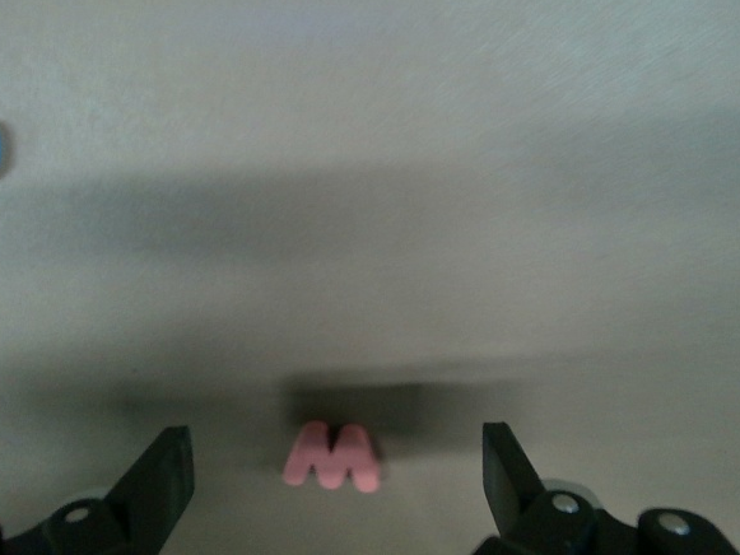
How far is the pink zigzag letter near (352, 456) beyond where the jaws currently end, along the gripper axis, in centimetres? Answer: about 1.5cm
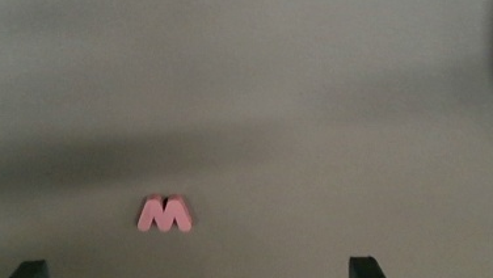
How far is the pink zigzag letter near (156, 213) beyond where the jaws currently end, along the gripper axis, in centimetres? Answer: about 16.9cm
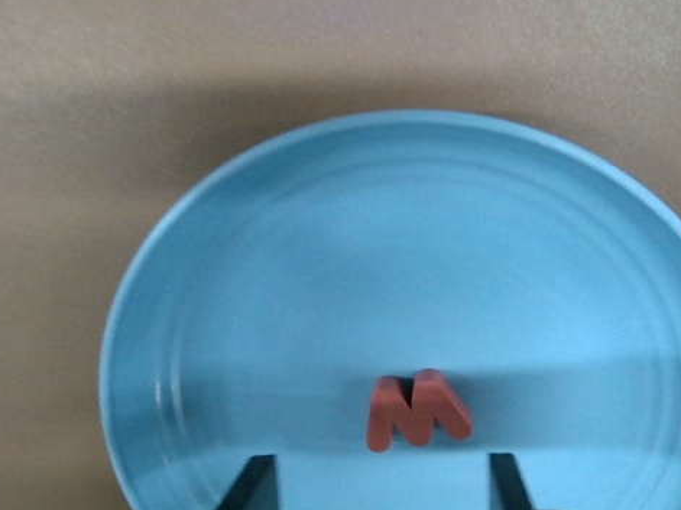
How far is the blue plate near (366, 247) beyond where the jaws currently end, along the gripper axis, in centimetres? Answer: about 1.4cm
